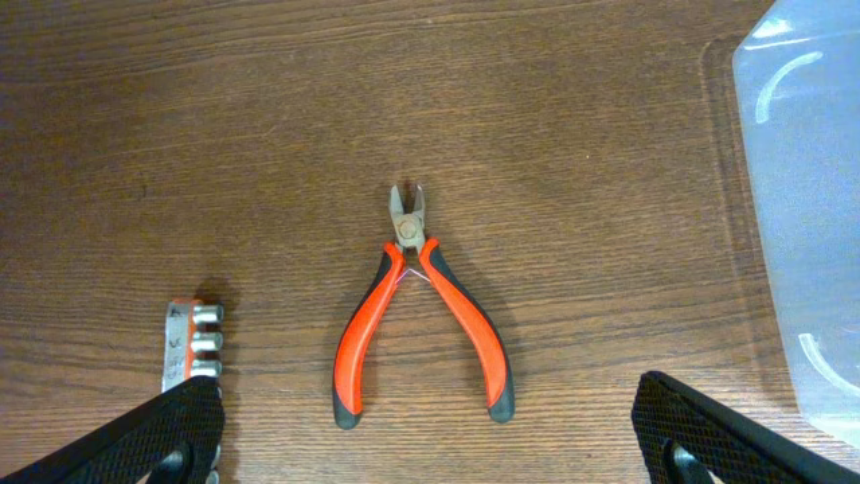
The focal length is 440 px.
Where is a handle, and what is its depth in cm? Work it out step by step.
Location: (476, 323)
Edges: (431, 238), (513, 416)
Apparent span = sqrt((513 - 431)^2 + (416 - 238)^2) = 196 px
Actual span ≈ 8.1 cm
Distance = focal length * actual span / apparent span = 440 * 8.1 / 196 = 18.2 cm
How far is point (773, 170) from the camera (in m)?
0.185
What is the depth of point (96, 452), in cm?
6.2
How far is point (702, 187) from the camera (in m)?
0.189
